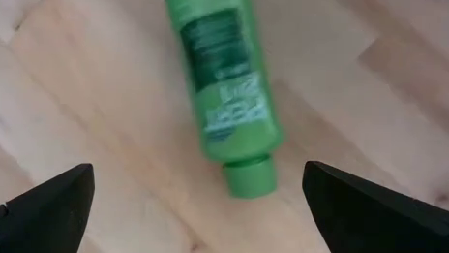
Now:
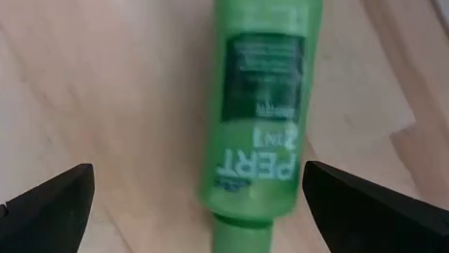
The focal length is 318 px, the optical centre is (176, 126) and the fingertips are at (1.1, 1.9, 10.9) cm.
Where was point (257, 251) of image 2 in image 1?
[266, 181]
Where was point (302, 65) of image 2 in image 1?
[240, 29]
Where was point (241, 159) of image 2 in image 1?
[219, 114]
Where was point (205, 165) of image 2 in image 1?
[200, 128]
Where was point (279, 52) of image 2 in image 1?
[219, 27]
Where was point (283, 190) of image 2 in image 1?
[264, 126]
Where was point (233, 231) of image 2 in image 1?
[240, 171]
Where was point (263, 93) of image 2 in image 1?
[216, 61]
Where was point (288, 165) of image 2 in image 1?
[258, 106]
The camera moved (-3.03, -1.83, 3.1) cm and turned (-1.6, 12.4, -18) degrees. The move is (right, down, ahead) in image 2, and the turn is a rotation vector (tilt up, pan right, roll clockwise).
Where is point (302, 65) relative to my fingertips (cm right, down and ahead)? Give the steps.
Same point in image 1: (240, 29)
Lens distortion: small
Without the rotation = (240, 29) rotated by (1.6, -12.4, 18) degrees = (199, 36)
Disparity in x = 199 - 302 = -103 px
Pixels from centre = 199 - 176 = 23 px
Depth = (focal length · move right - pixels from centre · move ahead) / disparity = (318 · (-3.03) - 23 · 3.1) / (-103) = (-963.54 - 71.3) / (-103) = -1034.84 / (-103) = 10.0 cm
Right of the camera = (x - centre x) · depth / focal length = (302 - 176) · 10.0 / 318 = 4.0 cm
Down from the camera = (y - centre y) · depth / focal length = (65 - 126) · 10.0 / 318 = -1.9 cm
Offset = (right, down, depth) - fingertips = (4.0, -1.9, 10.0) - (1.1, 1.9, 10.9) = (2.9, -3.8, -0.9) cm
If I closed now, would that point be between the fingertips? no
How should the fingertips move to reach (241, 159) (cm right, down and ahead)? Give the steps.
Same point in image 1: (219, 114)
Lens distortion: small
Without the rotation = (219, 114) rotated by (1.6, -12.4, 18) degrees = (154, 108)
Disparity in x = 154 - 241 = -87 px
Pixels from centre = 154 - 176 = -22 px
Depth = (focal length · move right - pixels from centre · move ahead) / disparity = (318 · (-3.03) - (-22) · 3.1) / (-87) = (-963.54 - (-68.2)) / (-87) = -895.34 / (-87) = 10.3 cm
Right of the camera = (x - centre x) · depth / focal length = (241 - 176) · 10.3 / 318 = 2.1 cm
Down from the camera = (y - centre y) · depth / focal length = (159 - 126) · 10.3 / 318 = 1.1 cm
Offset = (right, down, depth) - fingertips = (2.1, 1.1, 10.3) - (1.1, 1.9, 10.9) = (1.0, -0.8, -0.6) cm
If I closed now, would that point be between the fingertips? yes
